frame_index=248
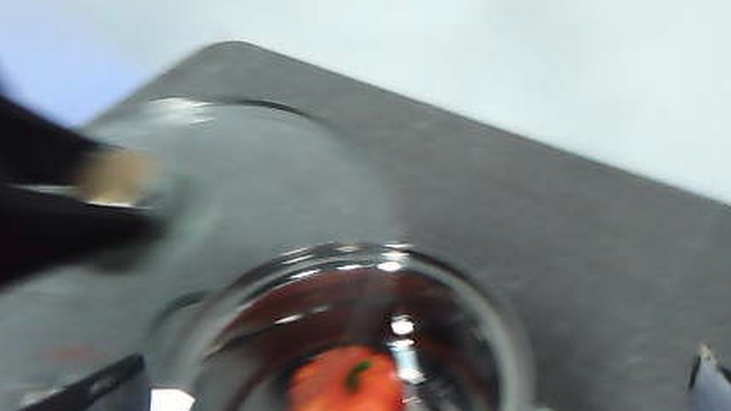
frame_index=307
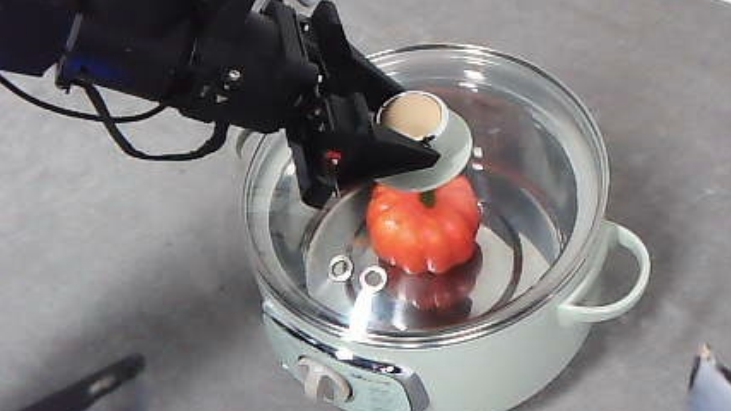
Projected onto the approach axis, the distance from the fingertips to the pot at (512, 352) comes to 286 millimeters.
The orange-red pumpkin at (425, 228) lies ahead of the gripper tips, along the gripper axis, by 367 millimeters.
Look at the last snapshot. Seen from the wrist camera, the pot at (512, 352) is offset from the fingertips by 54 millimeters right.
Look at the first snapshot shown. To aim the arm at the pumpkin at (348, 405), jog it 47 millimeters left and 216 millimeters down.
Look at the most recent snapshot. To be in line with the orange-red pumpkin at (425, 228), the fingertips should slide 3 millimeters right.
